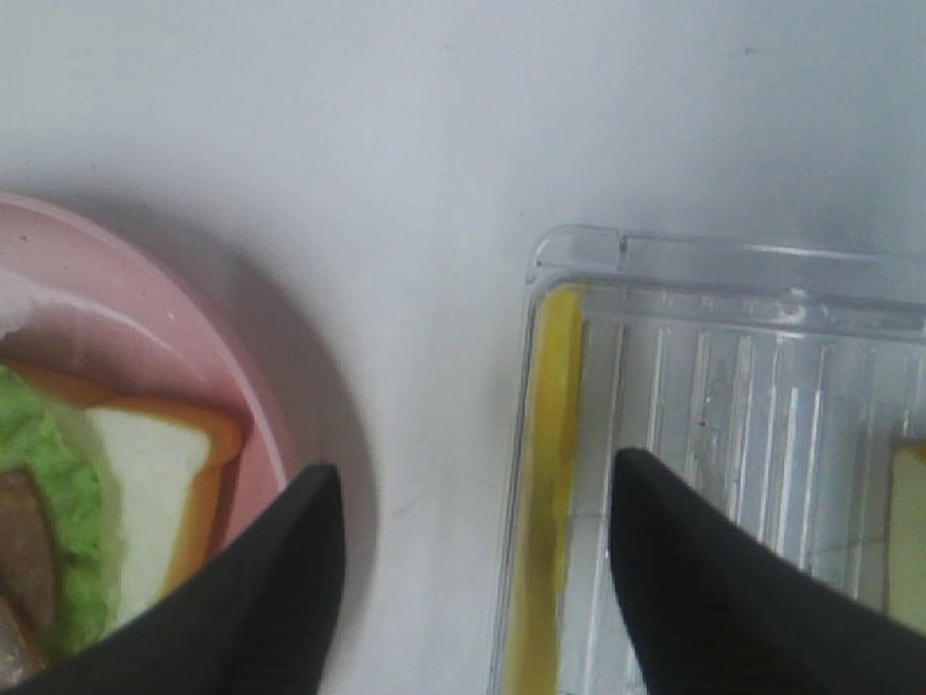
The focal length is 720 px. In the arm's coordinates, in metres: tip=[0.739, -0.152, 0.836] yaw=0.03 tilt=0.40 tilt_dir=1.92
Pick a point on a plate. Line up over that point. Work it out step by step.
Plate: pixel (91, 310)
Going straight down, the gripper lands at: (496, 435)
Gap right in the picture ≈ -0.116 m
Gap up in the picture ≈ 0.034 m
Picture right, in the arm's axes = (cos(yaw), sin(yaw)) = (cos(0.03), sin(0.03)) = (1.000, 0.030)
Picture up, in the arm's axes = (-sin(yaw), cos(yaw)) = (-0.030, 1.000)
Move = gap right × picture right + gap up × picture up = -0.116 × (1.000, 0.030) + 0.034 × (-0.030, 1.000) = (-0.117, 0.031) m
Target = tip + move = (0.739, -0.152) + (-0.117, 0.031) = (0.622, -0.121) m
Length of the move = √((-0.117)² + 0.031²) = 0.121 m
Lined up before moving (within 0.02 m)? 0.121 ≥ 0.02, so no
